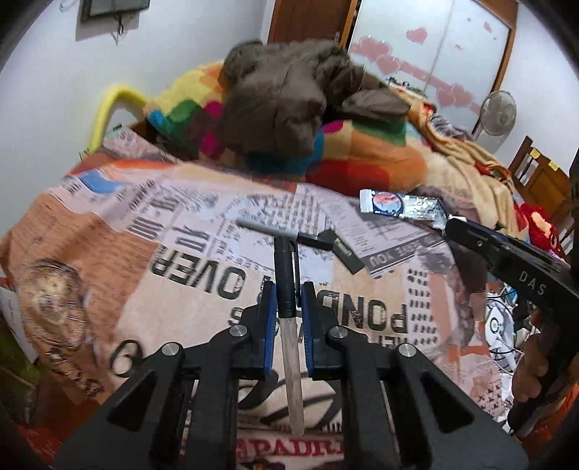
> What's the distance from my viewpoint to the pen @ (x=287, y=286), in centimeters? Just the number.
12.2
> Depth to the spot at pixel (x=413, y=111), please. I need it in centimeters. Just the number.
53.4
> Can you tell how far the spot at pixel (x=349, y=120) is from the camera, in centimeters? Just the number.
43.0
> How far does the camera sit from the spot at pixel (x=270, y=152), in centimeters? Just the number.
37.0
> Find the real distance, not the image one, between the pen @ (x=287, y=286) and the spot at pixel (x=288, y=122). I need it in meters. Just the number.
0.282
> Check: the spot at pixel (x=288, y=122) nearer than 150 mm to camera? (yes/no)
no
